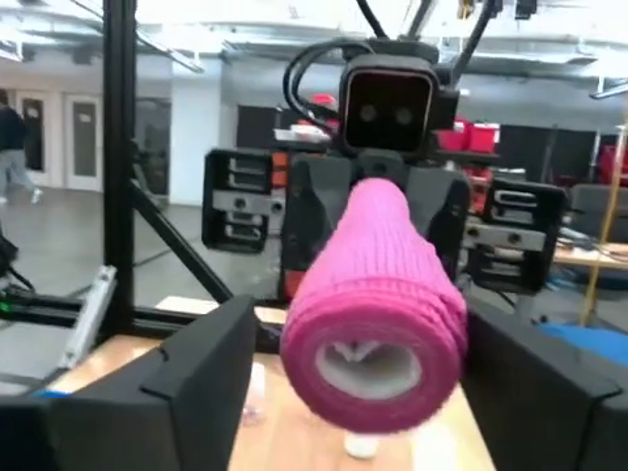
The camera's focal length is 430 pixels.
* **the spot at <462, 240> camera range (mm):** 223
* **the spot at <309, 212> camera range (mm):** 212
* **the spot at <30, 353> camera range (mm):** 2178
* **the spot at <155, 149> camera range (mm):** 4599
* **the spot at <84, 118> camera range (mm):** 4398
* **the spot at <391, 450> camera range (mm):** 449
